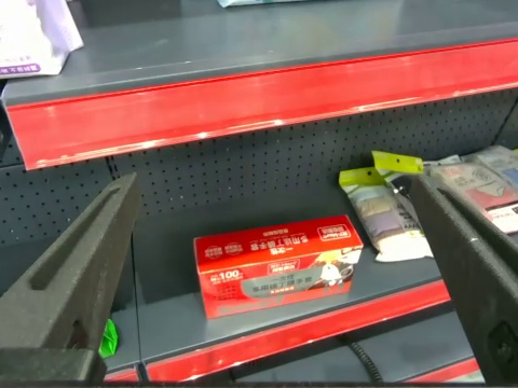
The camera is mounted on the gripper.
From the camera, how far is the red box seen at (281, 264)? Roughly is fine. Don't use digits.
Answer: Four hundred ninety-three millimetres.
